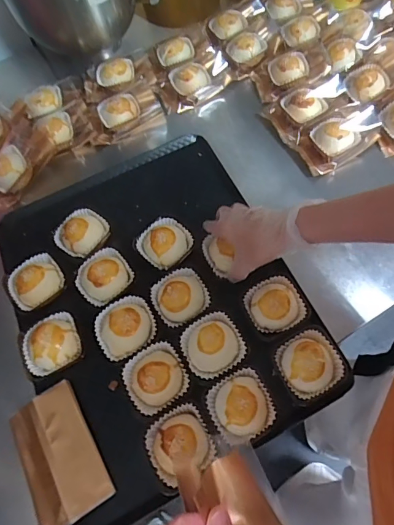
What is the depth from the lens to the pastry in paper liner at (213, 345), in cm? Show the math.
Opposite edges: (186, 361), (238, 330)
True size across the view: about 7.1 cm
Apparent size = sqrt((238 - 186)^2 + (361 - 330)^2) = 61 px
Focal length: about 410 px
Distance = focal length * true size / apparent size = 410 * 7.1 / 61 = 47.7 cm
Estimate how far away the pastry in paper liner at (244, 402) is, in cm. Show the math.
Opposite edges: (222, 380), (257, 437)
True size across the view: about 7.4 cm
Apparent size = sqrt((257 - 222)^2 + (437 - 380)^2) = 67 px
Distance = focal length * true size / apparent size = 410 * 7.4 / 67 = 45.3 cm
